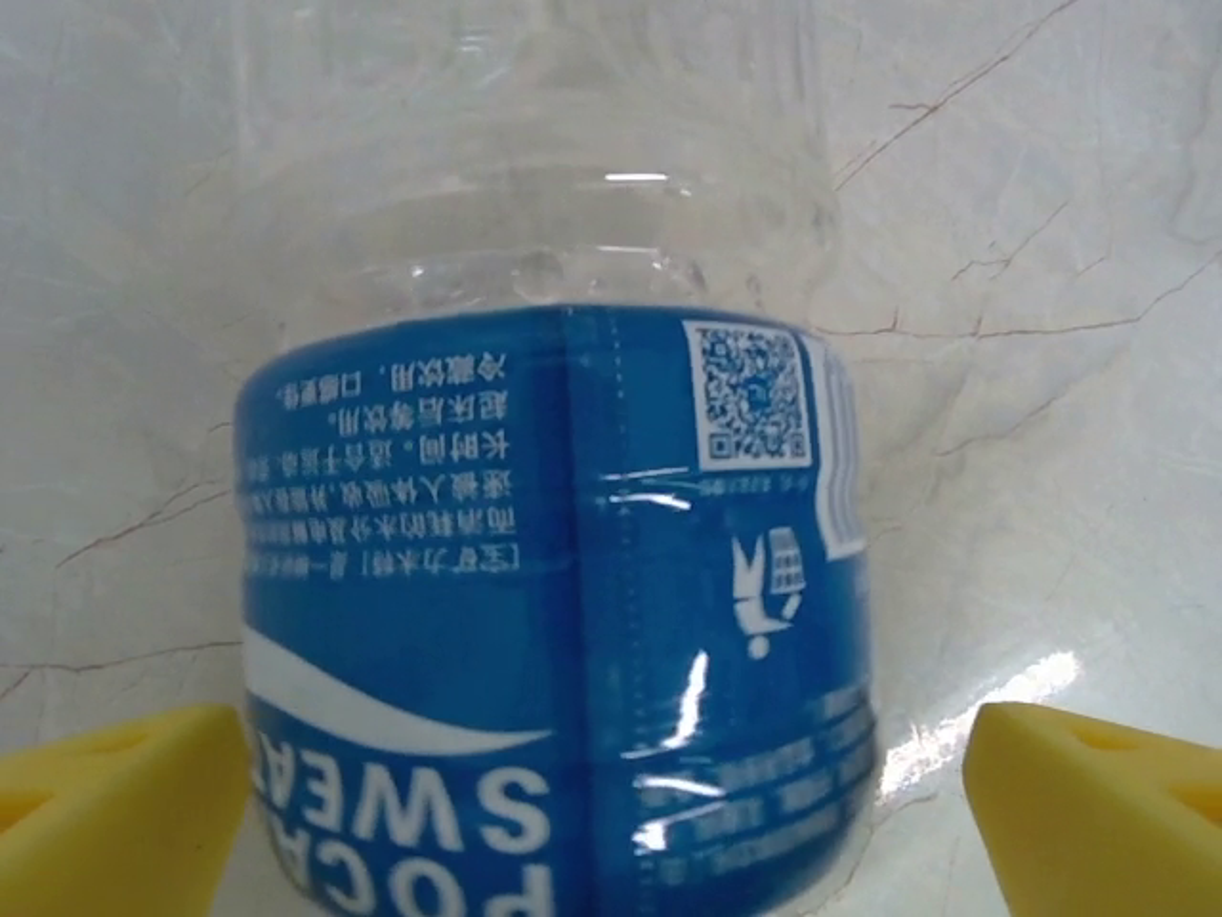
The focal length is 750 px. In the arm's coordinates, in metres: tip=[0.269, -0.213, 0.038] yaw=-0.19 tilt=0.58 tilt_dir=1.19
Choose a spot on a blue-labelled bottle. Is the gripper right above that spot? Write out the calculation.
Blue-labelled bottle: at (558, 639)
Going straight down, the gripper lands at: (606, 744)
Gap right in the image ≈ -0.008 m
Gap up in the image ≈ 0.017 m
Image right, in the arm's axes = (cos(yaw), sin(yaw)) = (cos(-0.19), sin(-0.19)) = (0.982, -0.189)
Image up, in the arm's axes = (-sin(yaw), cos(yaw)) = (0.189, 0.982)
Move = gap right × image right + gap up × image up = -0.008 × (0.982, -0.189) + 0.017 × (0.189, 0.982) = (-0.005, 0.018) m
New position = tip + move = (0.269, -0.213) + (-0.005, 0.018) = (0.264, -0.195) m
Distance to move = √((-0.005)² + 0.018²) = 0.019 m
Lined up (within 0.02 m)? 0.019 < 0.02, so yes
